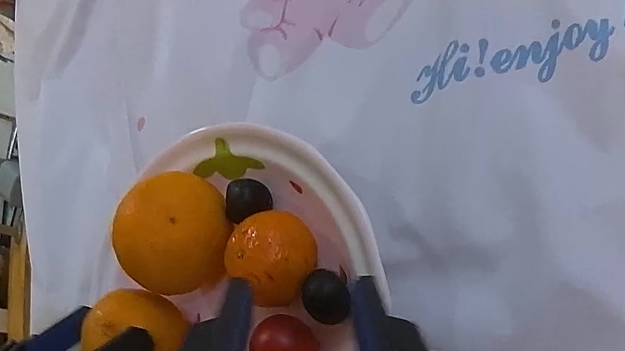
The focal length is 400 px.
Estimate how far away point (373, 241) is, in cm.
14.7
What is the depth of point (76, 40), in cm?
34.2
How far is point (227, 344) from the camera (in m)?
0.09
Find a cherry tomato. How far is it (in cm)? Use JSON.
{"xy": [283, 349], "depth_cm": 15.8}
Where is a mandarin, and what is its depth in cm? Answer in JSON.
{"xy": [272, 255], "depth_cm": 16.5}
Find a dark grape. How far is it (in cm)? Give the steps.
Pixel: (325, 286)
Endpoints: (321, 268), (329, 325)
Apparent size = sqrt((329 - 321)^2 + (325 - 268)^2) = 58 px
Physical size: about 2.4 cm
Depth = focal length * physical size / apparent size = 400 * 2.4 / 58 = 16.6 cm
